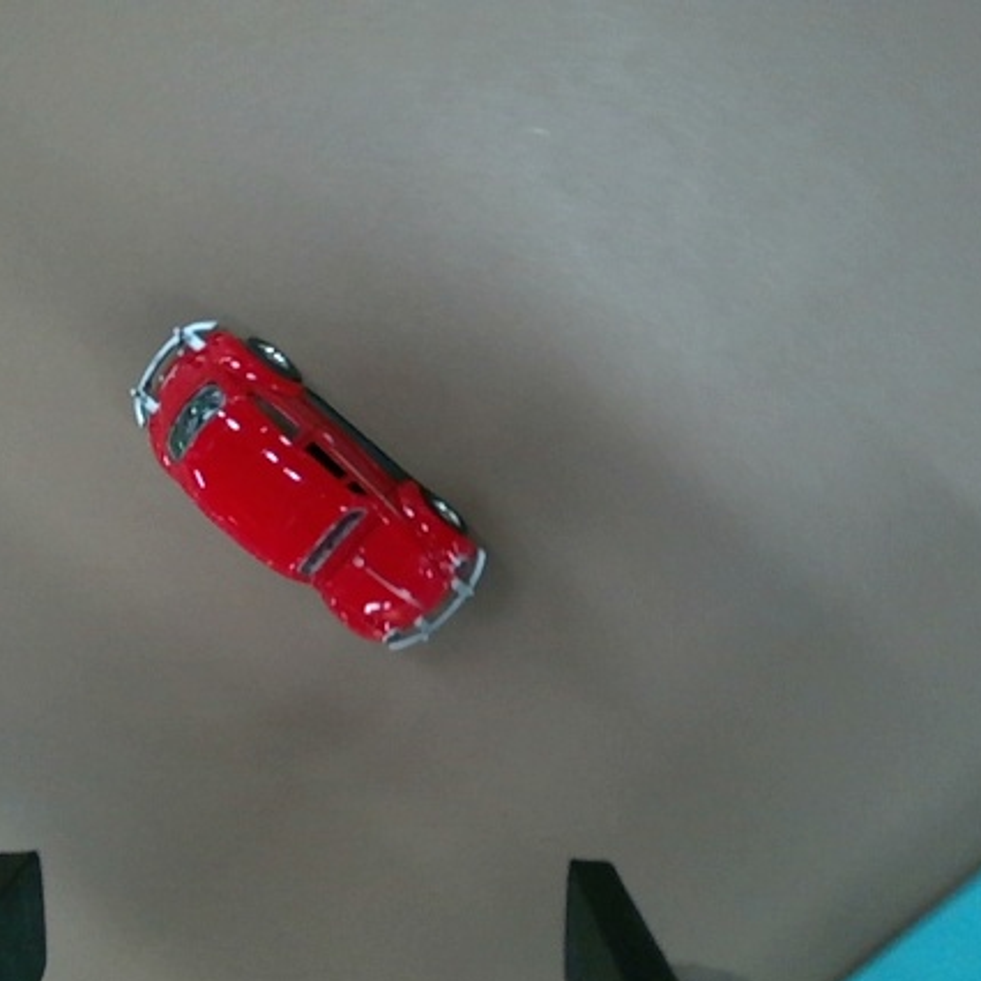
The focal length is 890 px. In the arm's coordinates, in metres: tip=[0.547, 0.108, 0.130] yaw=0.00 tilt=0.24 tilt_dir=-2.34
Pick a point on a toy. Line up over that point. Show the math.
Toy: pixel (291, 482)
Spot straight below the gripper: (400, 629)
Error right in the image ≈ -0.026 m
Error up in the image ≈ 0.054 m
Image right, in the arm's axes = (cos(yaw), sin(yaw)) = (cos(0.00), sin(0.00)) = (1.000, 0.000)
Image up, in the arm's axes = (-sin(yaw), cos(yaw)) = (0.000, 1.000)
Move = error right × image right + error up × image up = -0.026 × (1.000, 0.000) + 0.054 × (0.000, 1.000) = (-0.026, 0.054) m
New position = tip + move = (0.547, 0.108) + (-0.026, 0.054) = (0.521, 0.162) m
Distance to move = √((-0.026)² + 0.054²) = 0.060 m
Already lined up (within 0.02 m)? 0.060 ≥ 0.02, so no
